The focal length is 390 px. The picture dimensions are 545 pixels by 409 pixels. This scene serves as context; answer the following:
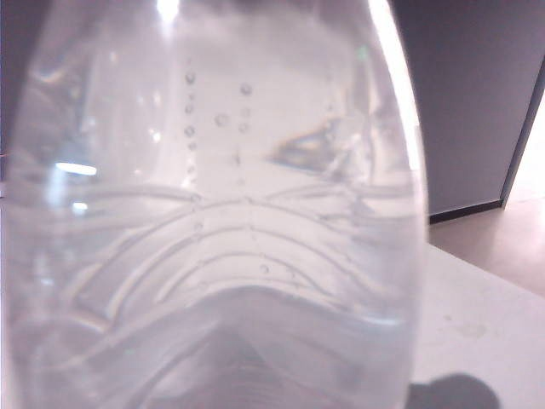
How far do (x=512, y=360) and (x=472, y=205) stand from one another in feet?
7.696

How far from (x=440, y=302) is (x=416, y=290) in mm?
19

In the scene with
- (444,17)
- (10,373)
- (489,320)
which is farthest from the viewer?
(444,17)

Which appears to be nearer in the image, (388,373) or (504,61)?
(388,373)

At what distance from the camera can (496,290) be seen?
32.2 centimetres

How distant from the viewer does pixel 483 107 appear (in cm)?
200.8

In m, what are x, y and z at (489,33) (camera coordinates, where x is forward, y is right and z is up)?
(1.786, 0.974, 0.780)

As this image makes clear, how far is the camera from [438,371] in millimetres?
247

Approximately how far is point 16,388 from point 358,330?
0.673 ft

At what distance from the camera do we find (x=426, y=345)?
0.266m

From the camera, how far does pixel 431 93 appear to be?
177.6 centimetres

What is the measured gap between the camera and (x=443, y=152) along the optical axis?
2.013 meters

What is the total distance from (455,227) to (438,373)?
2166mm

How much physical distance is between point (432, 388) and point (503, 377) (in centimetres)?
5.0

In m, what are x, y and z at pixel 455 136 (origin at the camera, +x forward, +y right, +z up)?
(2.002, 0.915, 0.342)

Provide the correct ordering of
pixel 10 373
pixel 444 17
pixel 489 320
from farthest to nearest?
pixel 444 17, pixel 489 320, pixel 10 373

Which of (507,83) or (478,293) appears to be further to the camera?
(507,83)

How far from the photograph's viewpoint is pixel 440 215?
2235mm

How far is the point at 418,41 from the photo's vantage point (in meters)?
1.602

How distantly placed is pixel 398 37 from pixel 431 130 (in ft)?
1.741

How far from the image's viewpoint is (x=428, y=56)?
5.472 ft

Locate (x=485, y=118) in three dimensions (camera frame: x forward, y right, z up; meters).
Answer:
(2.062, 1.103, 0.447)

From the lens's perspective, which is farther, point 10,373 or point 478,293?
point 478,293
